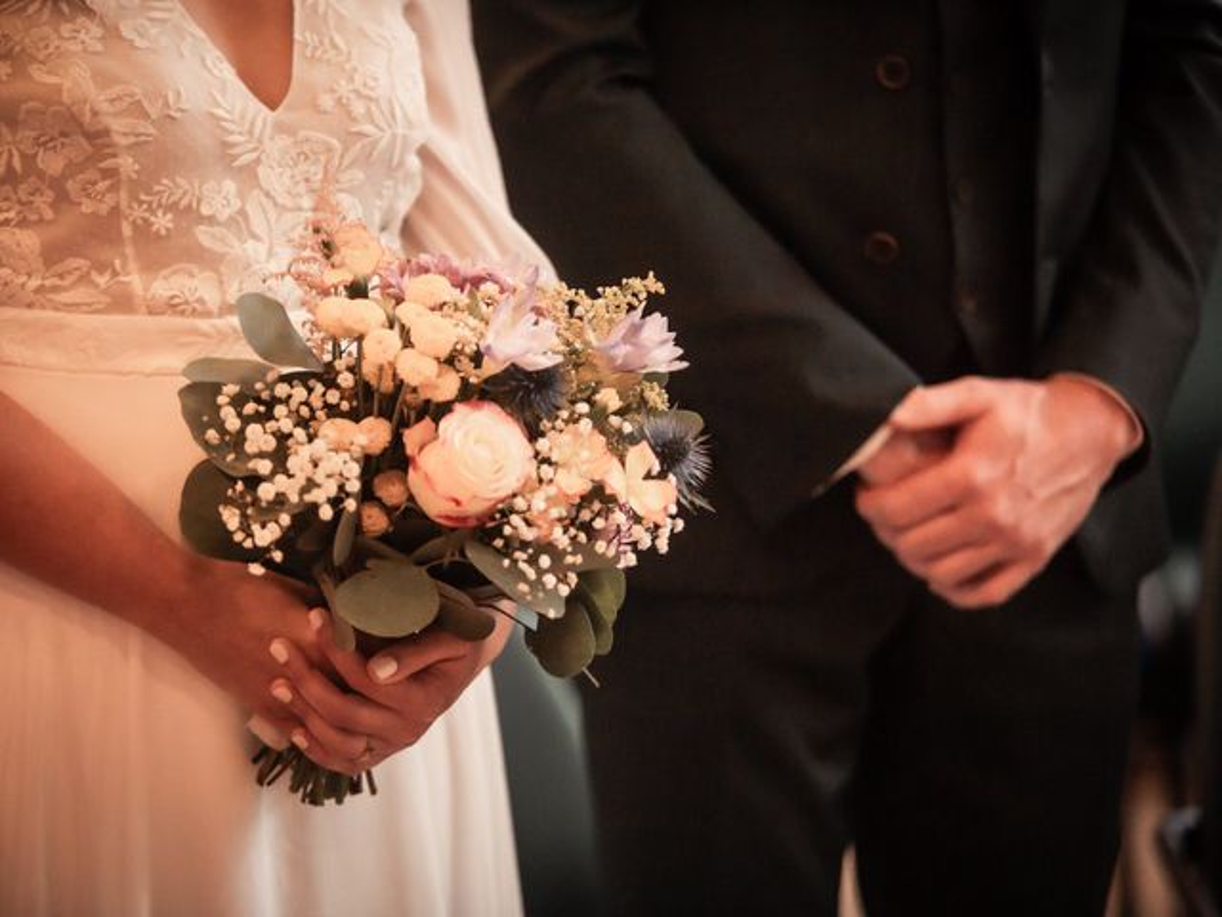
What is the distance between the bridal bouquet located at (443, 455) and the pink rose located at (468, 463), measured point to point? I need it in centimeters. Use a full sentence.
The pink rose located at (468, 463) lies at a distance from the bridal bouquet located at (443, 455) of about 1.7 cm.
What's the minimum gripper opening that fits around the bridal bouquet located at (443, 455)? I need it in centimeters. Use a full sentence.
In reality, the bridal bouquet located at (443, 455) is 27.6 cm wide.
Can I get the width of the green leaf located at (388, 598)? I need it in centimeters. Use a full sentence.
The real-world width of the green leaf located at (388, 598) is close to 5.6 cm.
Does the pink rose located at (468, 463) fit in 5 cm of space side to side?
Nope
